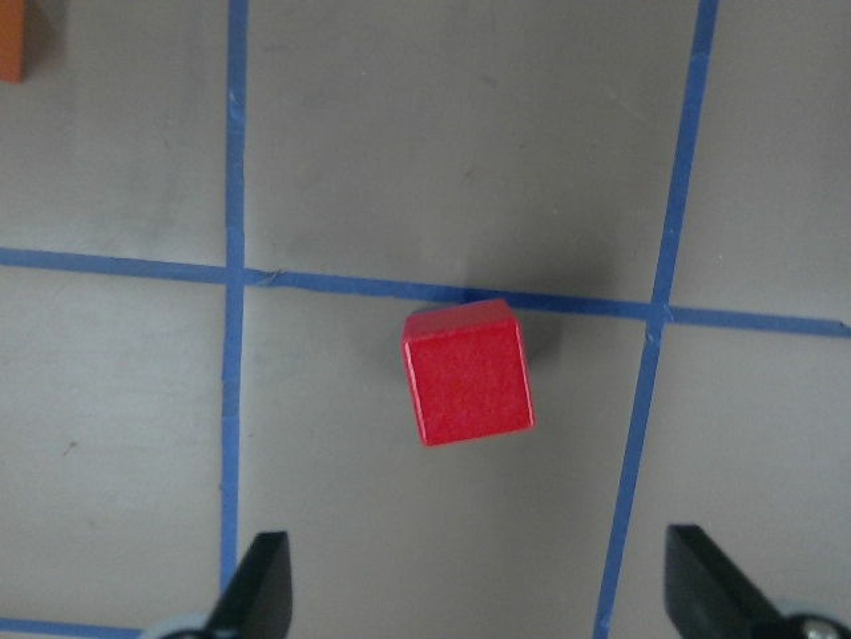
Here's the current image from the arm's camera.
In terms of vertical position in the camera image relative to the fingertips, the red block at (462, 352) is further up.
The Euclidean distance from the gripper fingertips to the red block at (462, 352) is 111 millimetres.
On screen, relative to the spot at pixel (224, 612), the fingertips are higher.
